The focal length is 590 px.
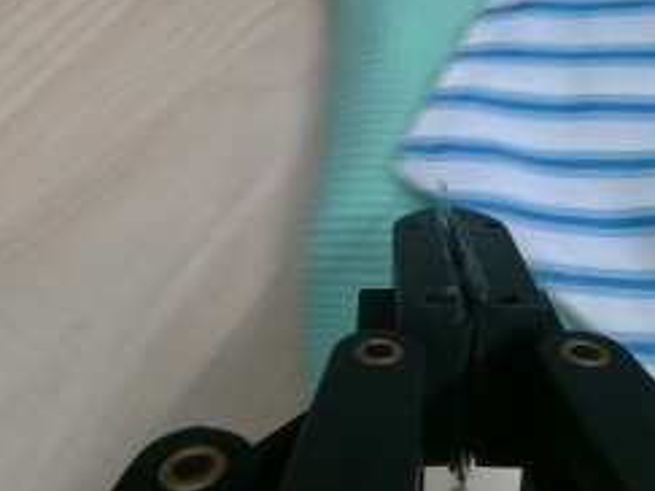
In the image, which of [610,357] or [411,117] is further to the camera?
[411,117]

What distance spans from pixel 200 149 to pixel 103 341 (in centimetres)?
5.2

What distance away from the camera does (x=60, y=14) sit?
0.166 meters

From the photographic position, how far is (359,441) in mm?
57

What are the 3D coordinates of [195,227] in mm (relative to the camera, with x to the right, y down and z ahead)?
(-32, -4, 147)

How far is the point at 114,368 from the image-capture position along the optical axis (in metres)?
0.136

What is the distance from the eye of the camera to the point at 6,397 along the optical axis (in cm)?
13.4

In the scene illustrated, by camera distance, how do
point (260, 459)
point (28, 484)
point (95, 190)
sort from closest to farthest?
point (260, 459) → point (28, 484) → point (95, 190)

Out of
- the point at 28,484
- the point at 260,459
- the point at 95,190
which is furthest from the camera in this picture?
the point at 95,190

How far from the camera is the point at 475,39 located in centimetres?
16.5

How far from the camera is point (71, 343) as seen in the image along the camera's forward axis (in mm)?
138

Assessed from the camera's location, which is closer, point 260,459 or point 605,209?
point 260,459

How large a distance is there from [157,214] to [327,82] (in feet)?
0.189

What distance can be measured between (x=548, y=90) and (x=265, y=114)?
0.081 m

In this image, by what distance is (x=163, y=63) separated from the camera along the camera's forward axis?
162mm

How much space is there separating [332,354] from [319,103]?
0.102 metres

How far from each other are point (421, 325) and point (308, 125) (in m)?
0.093

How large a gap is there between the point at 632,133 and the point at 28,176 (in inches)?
6.33

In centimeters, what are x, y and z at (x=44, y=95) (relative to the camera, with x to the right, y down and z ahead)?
(-7.2, -3.9, 15.8)

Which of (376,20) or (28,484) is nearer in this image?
(28,484)

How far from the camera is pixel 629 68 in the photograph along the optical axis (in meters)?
0.165

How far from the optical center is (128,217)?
0.484ft

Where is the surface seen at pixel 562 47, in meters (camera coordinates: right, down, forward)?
(0.071, -0.060, 0.167)
